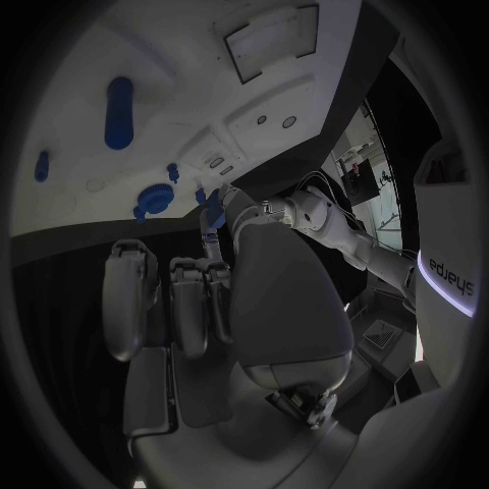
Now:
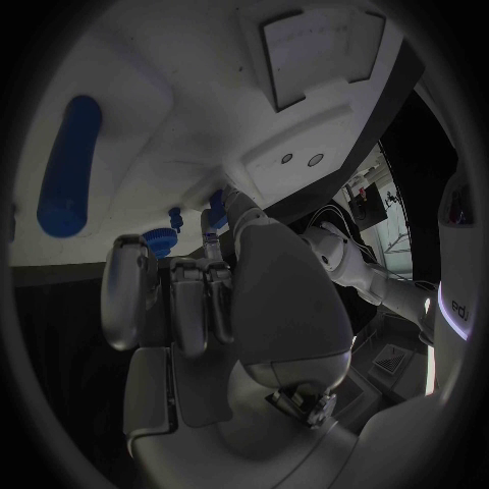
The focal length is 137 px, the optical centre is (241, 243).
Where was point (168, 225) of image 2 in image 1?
[166, 180]
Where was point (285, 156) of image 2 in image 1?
[260, 118]
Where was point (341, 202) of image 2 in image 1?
[333, 174]
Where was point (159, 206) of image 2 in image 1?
[160, 161]
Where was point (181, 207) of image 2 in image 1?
[178, 162]
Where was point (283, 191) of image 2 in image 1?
[265, 152]
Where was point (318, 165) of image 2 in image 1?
[293, 127]
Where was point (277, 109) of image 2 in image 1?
[242, 82]
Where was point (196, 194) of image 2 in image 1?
[189, 150]
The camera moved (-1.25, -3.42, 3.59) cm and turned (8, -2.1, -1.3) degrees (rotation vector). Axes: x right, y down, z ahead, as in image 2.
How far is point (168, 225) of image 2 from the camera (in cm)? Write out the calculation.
Match in image 1: (166, 180)
Lens distortion: too large to triangulate
Depth ≈ 16.3 cm
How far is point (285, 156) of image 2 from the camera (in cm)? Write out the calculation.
Match in image 1: (260, 118)
Lens distortion: too large to triangulate
Depth ≈ 12.3 cm
